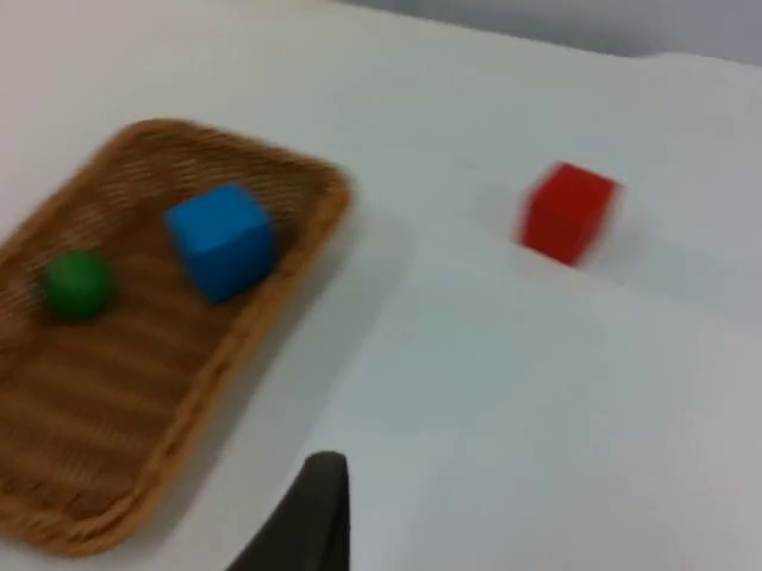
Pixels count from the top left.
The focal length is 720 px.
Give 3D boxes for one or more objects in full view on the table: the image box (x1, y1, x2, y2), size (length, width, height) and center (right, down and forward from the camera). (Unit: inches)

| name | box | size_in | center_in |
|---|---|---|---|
| red cube | [520, 163, 619, 265] | [2.0, 1.8, 1.9] | [5.3, -1.8, 20.5] |

